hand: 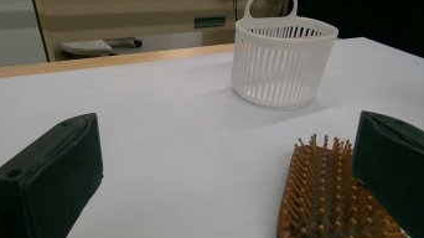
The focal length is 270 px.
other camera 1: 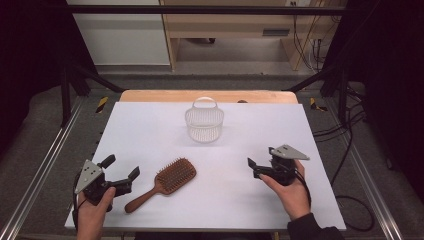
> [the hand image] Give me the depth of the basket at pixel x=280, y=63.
314mm
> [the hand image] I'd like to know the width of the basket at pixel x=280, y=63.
119mm
